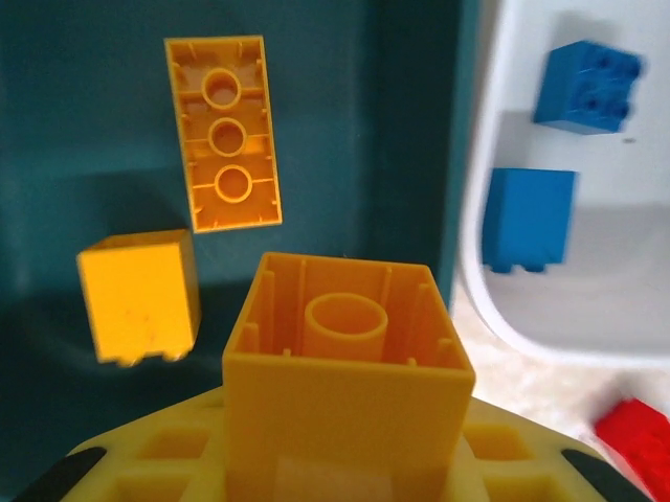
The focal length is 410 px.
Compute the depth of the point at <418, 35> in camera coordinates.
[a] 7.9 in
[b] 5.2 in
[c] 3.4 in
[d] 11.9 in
[b]
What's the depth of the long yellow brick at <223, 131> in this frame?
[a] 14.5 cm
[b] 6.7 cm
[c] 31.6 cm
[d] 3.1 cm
[a]
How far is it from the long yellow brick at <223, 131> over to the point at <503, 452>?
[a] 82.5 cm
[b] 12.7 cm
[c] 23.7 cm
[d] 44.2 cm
[b]
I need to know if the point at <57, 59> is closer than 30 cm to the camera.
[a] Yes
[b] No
[a]
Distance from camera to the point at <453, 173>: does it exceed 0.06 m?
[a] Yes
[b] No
[a]
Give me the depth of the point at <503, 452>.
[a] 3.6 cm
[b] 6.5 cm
[b]
